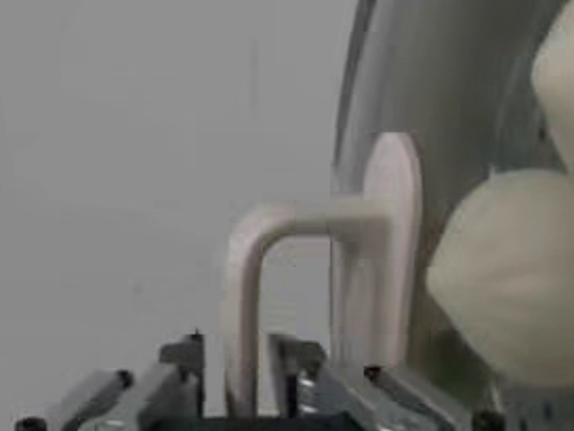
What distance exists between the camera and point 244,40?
470mm

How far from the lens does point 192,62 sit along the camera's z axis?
0.467 m

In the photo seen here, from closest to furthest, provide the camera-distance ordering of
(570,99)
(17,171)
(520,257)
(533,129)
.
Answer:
(570,99) < (520,257) < (533,129) < (17,171)

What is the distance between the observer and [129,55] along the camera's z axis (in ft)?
1.507

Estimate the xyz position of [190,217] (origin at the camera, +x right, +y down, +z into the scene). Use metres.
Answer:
(-0.070, 0.001, 0.489)

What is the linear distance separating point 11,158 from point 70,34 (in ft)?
0.312

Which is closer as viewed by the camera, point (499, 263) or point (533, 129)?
point (499, 263)

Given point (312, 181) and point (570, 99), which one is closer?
point (570, 99)

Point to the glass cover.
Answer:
(387, 70)

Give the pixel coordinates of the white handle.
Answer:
[314, 219]

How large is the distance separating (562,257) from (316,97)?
27.7 cm

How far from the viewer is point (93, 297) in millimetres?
490

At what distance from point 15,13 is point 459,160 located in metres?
0.310

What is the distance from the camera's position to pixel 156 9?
45.6cm

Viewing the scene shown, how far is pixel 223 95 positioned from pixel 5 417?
11.28 inches

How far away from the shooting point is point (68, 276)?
484mm

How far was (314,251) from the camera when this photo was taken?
1.663 ft

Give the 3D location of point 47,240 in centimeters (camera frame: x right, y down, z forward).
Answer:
(-17.1, 1.8, 47.6)

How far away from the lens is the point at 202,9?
0.461m
